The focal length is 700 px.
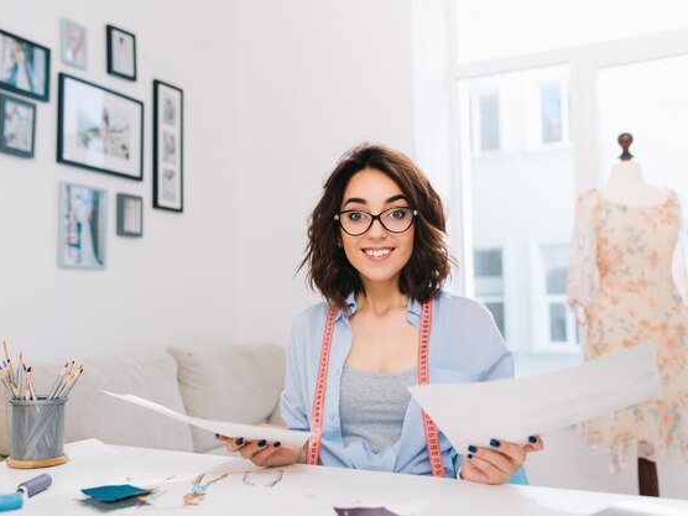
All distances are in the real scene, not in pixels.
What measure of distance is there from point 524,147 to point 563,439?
6.22 feet

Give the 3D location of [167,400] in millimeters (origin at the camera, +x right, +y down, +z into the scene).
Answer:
(-616, 497, 2460)

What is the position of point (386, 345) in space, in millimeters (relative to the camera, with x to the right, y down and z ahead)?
(90, 186, 1488)

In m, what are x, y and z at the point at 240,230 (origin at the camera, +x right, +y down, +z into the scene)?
(-0.53, -0.14, 3.64)

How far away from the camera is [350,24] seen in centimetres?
346

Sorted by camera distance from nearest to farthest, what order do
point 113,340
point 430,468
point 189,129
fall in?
point 430,468 < point 113,340 < point 189,129

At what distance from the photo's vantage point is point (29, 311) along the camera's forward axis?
2.45 metres

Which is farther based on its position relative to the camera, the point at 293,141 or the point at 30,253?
the point at 293,141

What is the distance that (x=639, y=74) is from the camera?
338cm

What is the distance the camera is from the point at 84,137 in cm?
268

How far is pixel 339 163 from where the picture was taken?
5.26 feet

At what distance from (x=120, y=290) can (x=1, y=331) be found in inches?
22.6

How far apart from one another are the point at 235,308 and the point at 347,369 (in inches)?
87.1

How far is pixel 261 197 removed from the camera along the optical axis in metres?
3.62

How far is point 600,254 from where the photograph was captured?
2.69 meters

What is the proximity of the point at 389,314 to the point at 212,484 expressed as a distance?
1.96 ft

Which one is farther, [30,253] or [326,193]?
[30,253]

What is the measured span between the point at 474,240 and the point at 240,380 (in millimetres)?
1529

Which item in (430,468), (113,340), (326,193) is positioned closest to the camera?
(430,468)

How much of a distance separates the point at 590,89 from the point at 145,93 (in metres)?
2.06

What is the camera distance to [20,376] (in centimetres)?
131

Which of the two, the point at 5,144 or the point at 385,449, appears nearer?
the point at 385,449

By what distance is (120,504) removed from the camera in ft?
3.18
